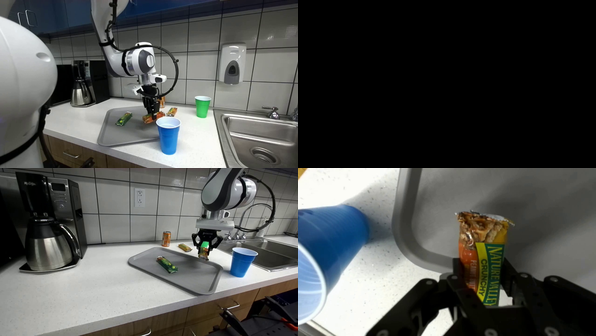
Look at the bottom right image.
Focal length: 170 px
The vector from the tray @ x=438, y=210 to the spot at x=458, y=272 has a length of 99 millimetres.
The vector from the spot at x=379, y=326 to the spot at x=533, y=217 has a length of 202 millimetres.
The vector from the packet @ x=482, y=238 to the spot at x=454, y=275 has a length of 39 millimetres.
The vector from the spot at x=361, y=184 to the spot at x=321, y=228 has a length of 89 millimetres.
